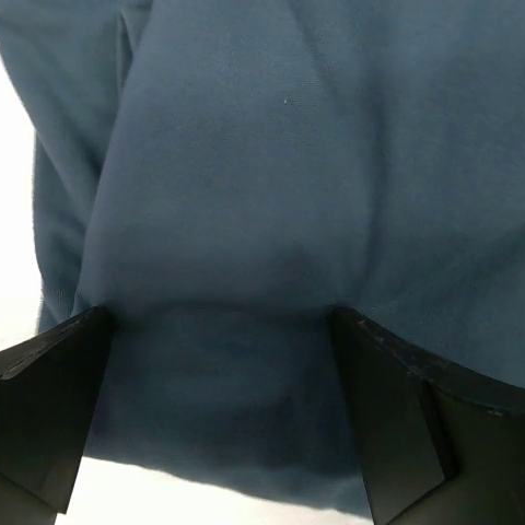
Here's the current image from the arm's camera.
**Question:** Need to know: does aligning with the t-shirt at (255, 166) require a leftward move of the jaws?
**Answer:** no

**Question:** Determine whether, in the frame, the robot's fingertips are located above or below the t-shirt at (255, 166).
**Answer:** In the frame, the robot's fingertips are below the t-shirt at (255, 166).

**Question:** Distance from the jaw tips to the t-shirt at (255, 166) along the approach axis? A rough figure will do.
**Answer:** About 2 centimeters, forward only.

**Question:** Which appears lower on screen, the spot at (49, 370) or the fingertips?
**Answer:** The spot at (49, 370) is lower in the picture.

